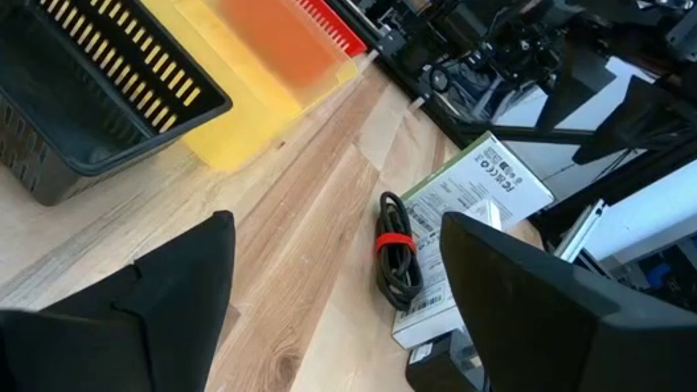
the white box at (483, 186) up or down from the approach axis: down
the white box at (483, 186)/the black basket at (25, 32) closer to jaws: black basket
